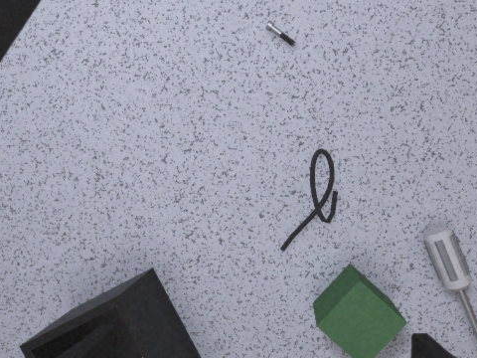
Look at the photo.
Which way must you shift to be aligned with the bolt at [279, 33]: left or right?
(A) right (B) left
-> (A)
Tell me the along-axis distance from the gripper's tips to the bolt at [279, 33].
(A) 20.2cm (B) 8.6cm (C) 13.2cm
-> (A)
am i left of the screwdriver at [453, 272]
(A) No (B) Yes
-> (B)
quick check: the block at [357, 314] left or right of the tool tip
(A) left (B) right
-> (B)
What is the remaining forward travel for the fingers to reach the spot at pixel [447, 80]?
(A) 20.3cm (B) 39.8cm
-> (A)
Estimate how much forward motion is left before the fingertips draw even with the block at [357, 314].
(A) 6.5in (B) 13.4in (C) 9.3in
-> (A)
